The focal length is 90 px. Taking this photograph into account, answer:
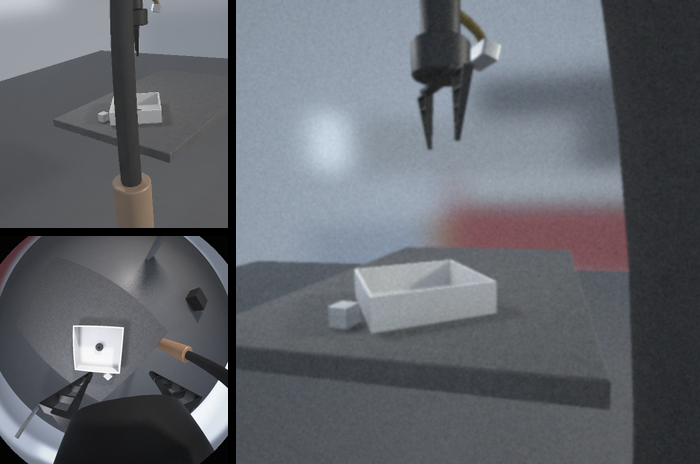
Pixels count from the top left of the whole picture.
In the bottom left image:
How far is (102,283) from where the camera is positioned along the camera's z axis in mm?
290

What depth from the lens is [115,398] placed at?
1.54 m

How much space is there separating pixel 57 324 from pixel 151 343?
42.4cm

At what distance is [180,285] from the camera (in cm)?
99.6

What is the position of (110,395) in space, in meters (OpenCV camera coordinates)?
(-0.065, 0.855, 1.519)

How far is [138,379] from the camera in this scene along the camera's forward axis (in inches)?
56.42

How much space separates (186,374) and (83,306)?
2.20m

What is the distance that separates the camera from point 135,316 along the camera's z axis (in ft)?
1.08

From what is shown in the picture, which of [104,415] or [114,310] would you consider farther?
[114,310]

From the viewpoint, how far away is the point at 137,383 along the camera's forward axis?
1457 millimetres

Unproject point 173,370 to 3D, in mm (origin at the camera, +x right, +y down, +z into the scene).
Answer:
(1138, 395, 1407)

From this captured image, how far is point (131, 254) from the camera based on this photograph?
2.859 feet

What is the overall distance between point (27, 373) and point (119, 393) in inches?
91.27

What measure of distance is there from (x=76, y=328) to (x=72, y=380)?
26.1 cm

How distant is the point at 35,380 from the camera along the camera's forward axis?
1483 millimetres

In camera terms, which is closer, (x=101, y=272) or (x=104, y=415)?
(x=104, y=415)

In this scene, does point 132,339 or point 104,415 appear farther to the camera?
point 132,339
